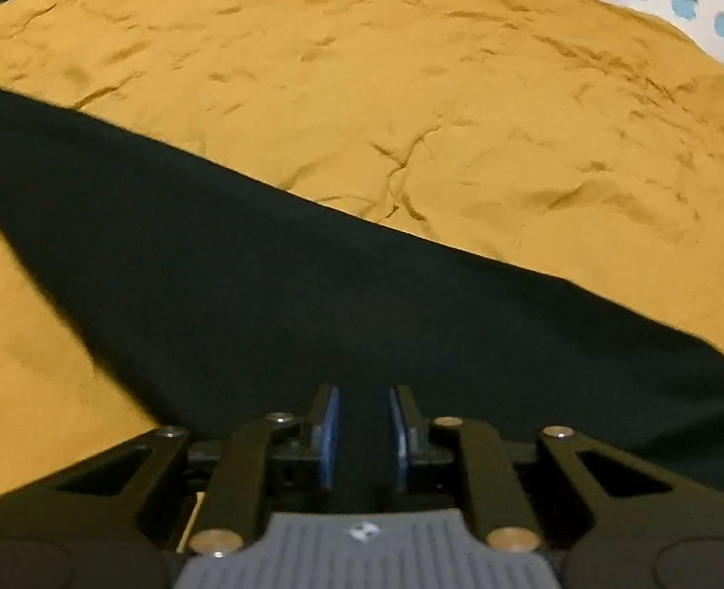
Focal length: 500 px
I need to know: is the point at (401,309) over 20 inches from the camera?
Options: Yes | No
No
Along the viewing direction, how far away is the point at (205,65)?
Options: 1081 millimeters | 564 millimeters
564 millimeters
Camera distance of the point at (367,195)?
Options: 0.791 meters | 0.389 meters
0.389 meters
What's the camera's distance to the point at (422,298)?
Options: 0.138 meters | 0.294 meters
0.294 meters
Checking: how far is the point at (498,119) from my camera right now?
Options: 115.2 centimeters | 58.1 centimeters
58.1 centimeters
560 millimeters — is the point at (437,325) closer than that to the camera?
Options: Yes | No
Yes
